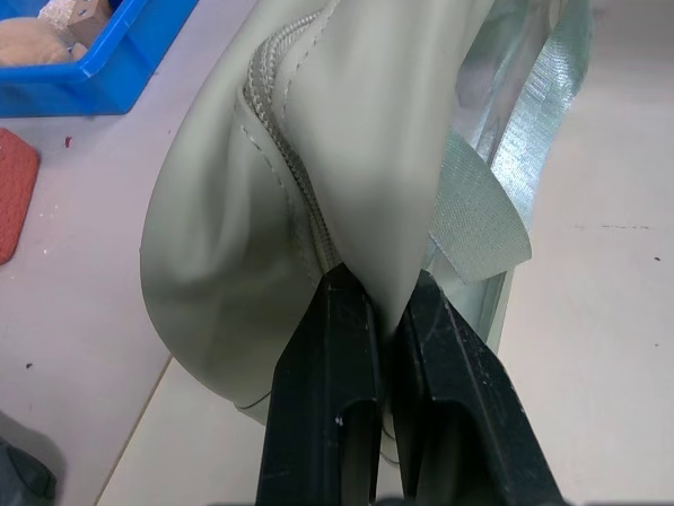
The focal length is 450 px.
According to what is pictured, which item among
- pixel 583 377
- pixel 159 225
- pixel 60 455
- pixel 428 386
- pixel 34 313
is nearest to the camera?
pixel 428 386

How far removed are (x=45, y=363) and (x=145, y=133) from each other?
0.646 ft

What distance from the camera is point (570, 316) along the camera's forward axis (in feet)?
0.66

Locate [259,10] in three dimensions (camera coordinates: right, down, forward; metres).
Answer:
(-0.019, -0.060, 0.109)

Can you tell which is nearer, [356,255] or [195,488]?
[356,255]

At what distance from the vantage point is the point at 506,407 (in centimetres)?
6.1

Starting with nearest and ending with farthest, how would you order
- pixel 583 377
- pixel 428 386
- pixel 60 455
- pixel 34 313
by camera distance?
pixel 428 386 < pixel 583 377 < pixel 60 455 < pixel 34 313

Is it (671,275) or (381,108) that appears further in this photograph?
(671,275)

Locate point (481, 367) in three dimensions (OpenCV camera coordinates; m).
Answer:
(0.021, 0.017, 0.064)

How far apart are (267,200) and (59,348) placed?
0.870ft

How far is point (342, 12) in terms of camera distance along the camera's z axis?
7.7 centimetres

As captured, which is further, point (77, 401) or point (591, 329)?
point (77, 401)

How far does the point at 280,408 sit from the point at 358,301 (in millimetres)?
21

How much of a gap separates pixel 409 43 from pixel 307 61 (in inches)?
0.69

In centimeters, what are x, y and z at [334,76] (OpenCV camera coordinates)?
(0.0, -3.0, 7.5)

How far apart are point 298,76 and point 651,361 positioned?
191 millimetres

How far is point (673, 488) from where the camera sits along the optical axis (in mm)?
162

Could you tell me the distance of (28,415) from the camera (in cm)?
26.2

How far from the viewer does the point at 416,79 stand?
0.07 metres

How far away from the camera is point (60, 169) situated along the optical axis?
38.3 cm

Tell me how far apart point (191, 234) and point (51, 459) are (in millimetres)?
230

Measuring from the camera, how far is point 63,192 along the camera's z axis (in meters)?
0.37

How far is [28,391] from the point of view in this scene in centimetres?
27.2
